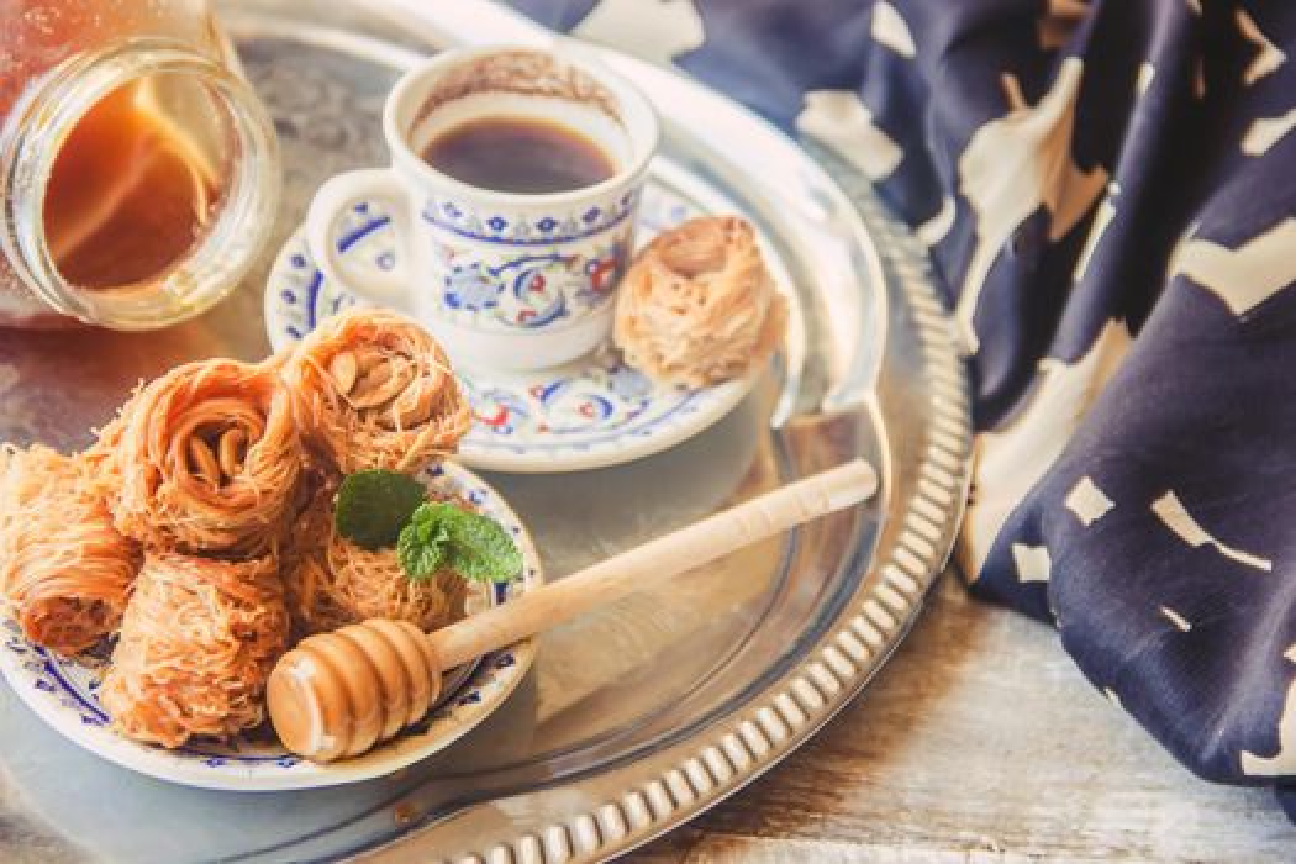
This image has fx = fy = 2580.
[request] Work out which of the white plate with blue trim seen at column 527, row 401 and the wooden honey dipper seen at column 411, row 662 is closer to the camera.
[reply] The wooden honey dipper.
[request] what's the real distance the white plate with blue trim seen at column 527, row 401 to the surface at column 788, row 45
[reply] Around 14.6 cm.
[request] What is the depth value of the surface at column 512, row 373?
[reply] Around 66.9 cm.
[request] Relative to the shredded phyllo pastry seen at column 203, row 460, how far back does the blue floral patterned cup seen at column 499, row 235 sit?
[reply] Around 9.8 cm.
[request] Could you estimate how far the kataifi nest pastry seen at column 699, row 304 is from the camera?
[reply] Around 64.8 cm.
